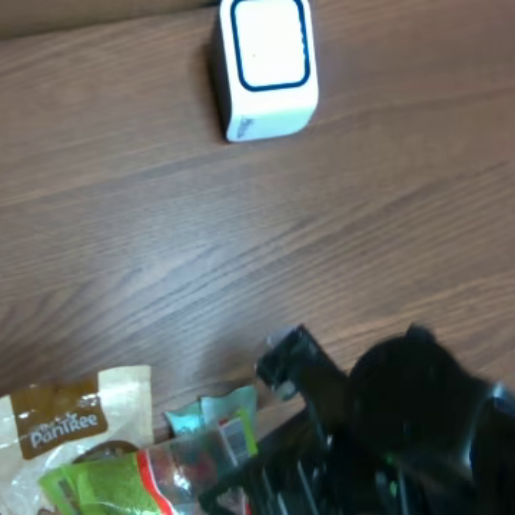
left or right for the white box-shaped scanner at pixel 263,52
Right
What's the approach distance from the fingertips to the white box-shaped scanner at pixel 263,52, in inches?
~15.7 inches
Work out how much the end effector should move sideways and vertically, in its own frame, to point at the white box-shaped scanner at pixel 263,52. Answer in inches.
1.6 inches right; 2.2 inches up
